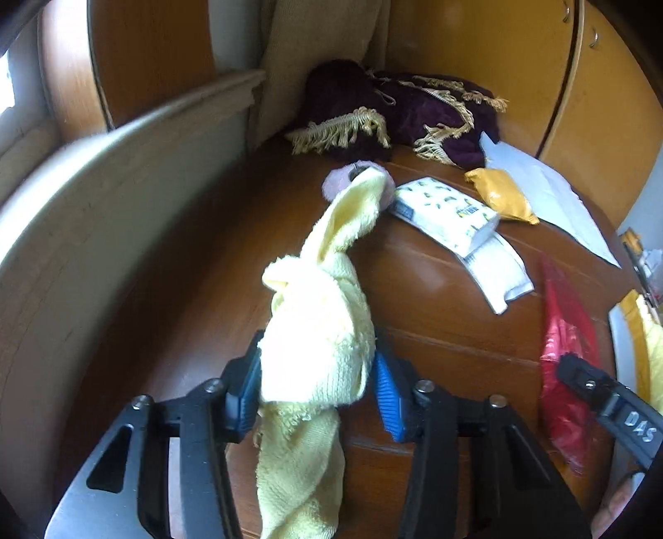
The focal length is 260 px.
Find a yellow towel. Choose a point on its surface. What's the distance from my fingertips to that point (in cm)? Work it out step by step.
Where the fingertips would meet: at (319, 338), depth ≈ 13.1 cm
Yellow towel: at (319, 331), depth ≈ 9.0 cm
Ahead = object depth - fingertip depth = 9.0 - 13.1 = -4.1 cm
Right of the fingertips ≈ 0.0 cm
Down from the fingertips ≈ -1.3 cm
Distance = √(ahead² + right² + down²) = √((-4.1)² + 0.0² + (-1.3)²) = 4.3 cm
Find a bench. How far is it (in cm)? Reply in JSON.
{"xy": [435, 298], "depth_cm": 15.2}
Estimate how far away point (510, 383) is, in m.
0.115
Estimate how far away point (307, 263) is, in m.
0.116
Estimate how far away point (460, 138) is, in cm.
25.2
